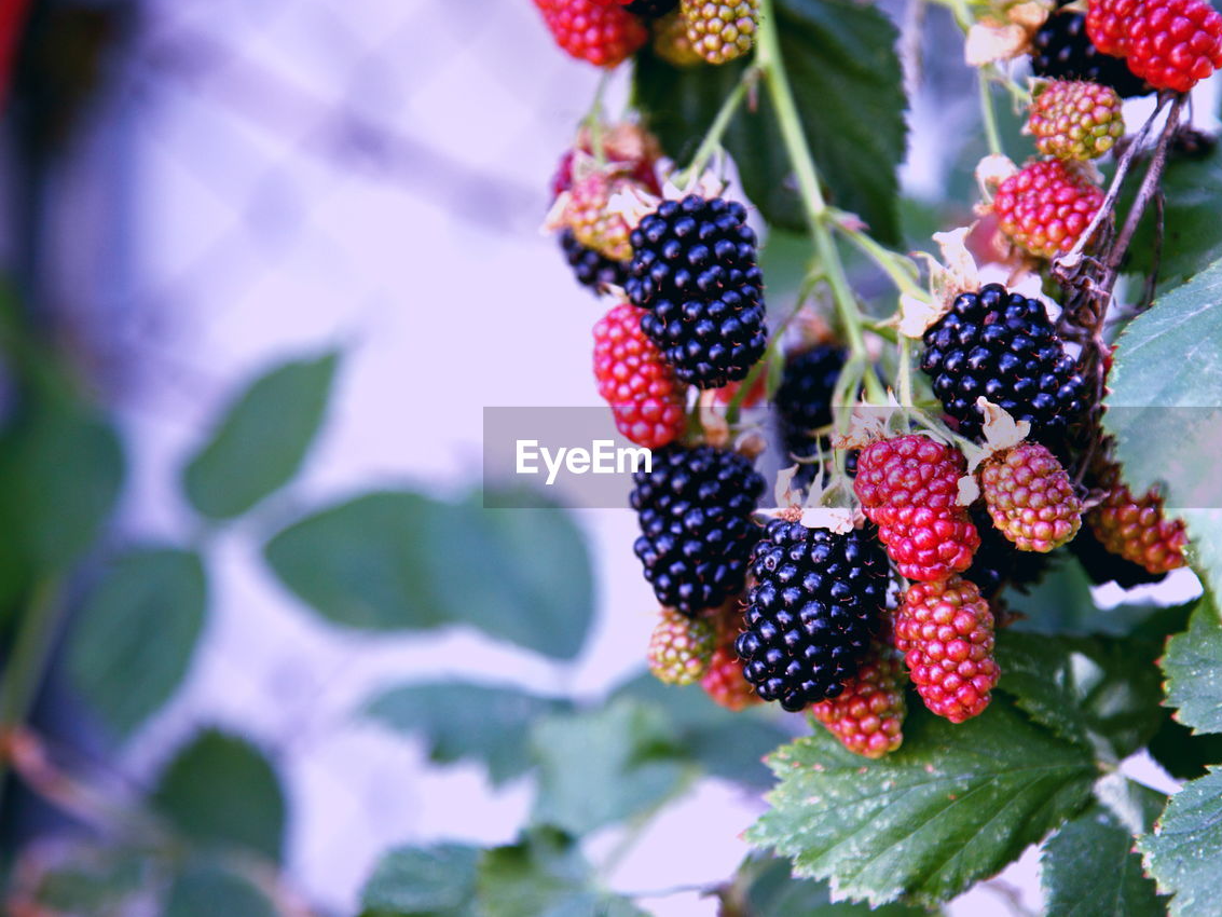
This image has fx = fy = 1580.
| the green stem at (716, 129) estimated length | 19 millimetres |
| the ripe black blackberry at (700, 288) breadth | 17 millimetres |
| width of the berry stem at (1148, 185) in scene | 2 millimetres |
